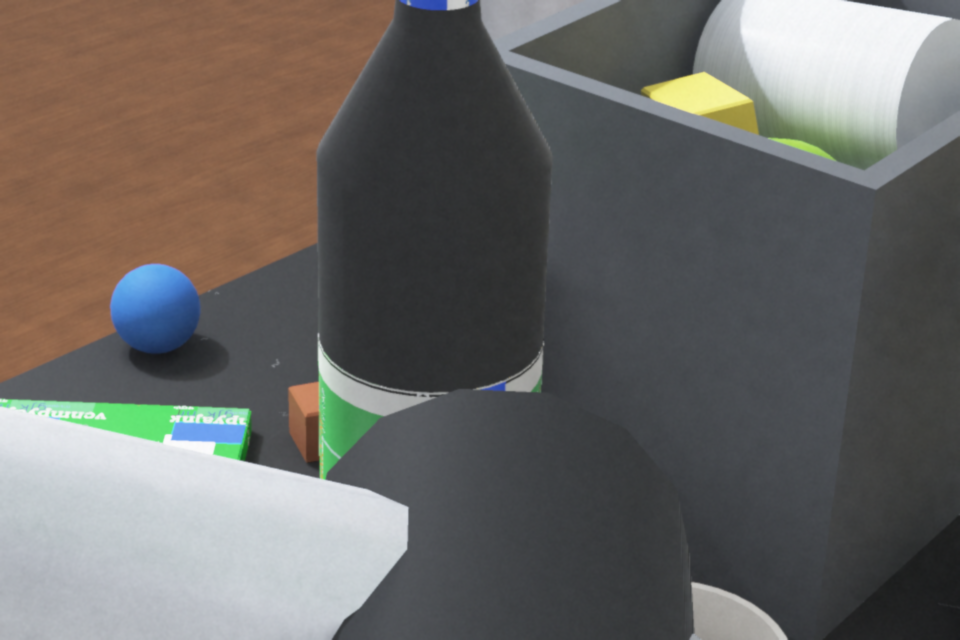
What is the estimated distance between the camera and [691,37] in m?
1.010

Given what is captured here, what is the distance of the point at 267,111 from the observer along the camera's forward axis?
3.676m

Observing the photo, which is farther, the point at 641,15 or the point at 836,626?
the point at 641,15

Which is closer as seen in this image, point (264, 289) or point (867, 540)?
point (867, 540)

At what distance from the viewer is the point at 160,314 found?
106.2cm

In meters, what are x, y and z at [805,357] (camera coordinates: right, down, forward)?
(0.132, 0.015, 0.835)

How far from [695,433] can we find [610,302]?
0.067m

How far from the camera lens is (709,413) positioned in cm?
87.9

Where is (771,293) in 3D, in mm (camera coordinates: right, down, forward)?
(118, -11, 834)

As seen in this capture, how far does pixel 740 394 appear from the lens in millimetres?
864

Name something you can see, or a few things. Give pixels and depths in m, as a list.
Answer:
- ball (155, 308): 1.062 m

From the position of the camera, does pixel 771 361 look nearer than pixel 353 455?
No

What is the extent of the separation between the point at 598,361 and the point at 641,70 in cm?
15.8

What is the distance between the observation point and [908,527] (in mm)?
934

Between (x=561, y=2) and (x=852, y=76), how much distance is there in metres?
1.960

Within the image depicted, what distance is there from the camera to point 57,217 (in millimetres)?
3294

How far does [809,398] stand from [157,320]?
0.374 m

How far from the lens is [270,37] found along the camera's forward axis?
3.978m
